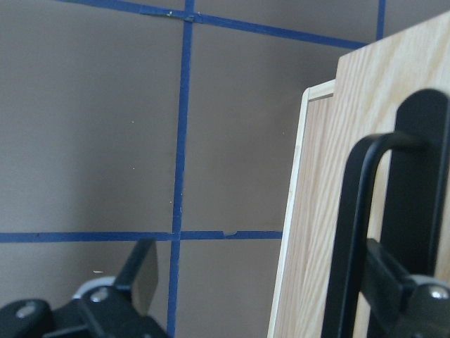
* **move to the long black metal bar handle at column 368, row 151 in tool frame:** Right by 1.7 inches, up by 2.0 inches, back by 0.6 inches.
